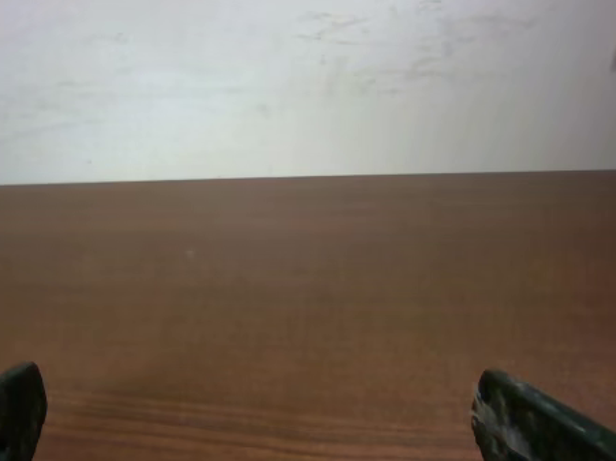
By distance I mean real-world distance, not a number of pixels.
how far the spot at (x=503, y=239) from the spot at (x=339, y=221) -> About 6.7in.
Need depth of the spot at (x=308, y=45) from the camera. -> About 21.5in.
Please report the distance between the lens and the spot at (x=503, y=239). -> About 18.7in.
